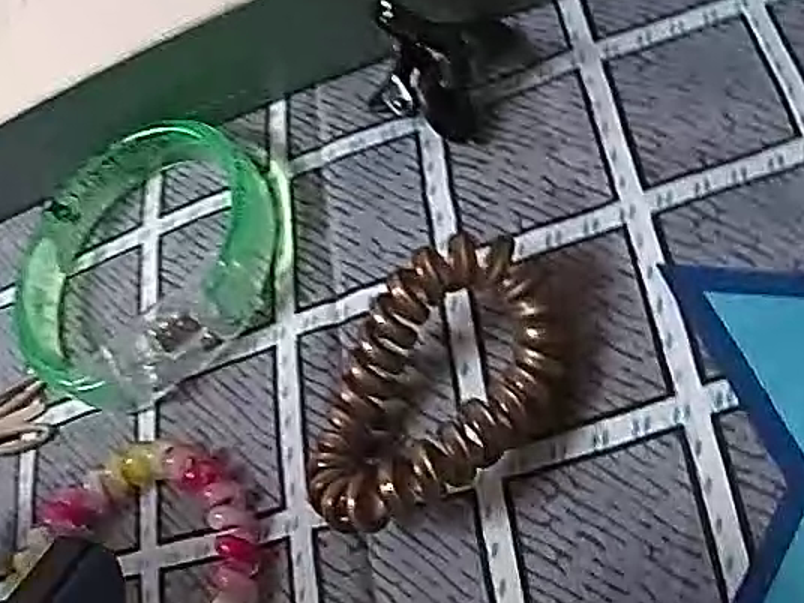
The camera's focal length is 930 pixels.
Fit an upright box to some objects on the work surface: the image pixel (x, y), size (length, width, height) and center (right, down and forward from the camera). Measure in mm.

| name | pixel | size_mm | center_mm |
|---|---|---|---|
| brown spiral hair tie | [360, 473] | [58, 37, 19] | [6, 17, 166] |

